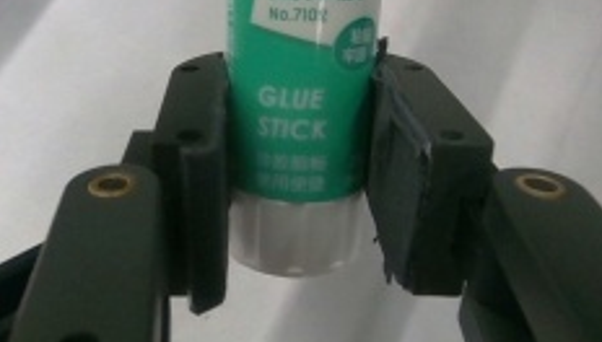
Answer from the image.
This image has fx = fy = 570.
Estimate how far from the lens the spot at pixel [403, 213] is. Roughly is fine.
88 millimetres

distance from camera to the spot at pixel [525, 66]? Roughly is fine.
160 millimetres

Camera-to-spot at pixel [146, 221] range? Roughly is fine.
66 millimetres

Give me the depth of the spot at pixel [92, 234]. Roughly is fine.
63 millimetres

Find the depth of the spot at pixel [476, 154]. Roughly is fine.
80 millimetres

how far away is the spot at pixel [525, 66] from the spot at pixel [146, 221]
Roughly is fine.
128 millimetres

Let me know the depth of the spot at pixel [219, 136]. Roughly is fine.
82 millimetres

